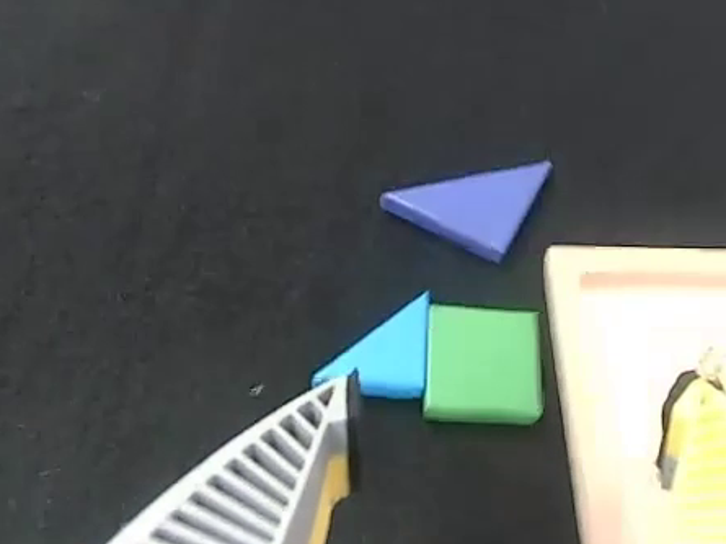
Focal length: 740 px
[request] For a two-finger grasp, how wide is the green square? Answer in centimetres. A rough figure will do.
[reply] About 3 cm across.
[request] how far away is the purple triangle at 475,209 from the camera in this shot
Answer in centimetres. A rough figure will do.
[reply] Close to 26 cm.
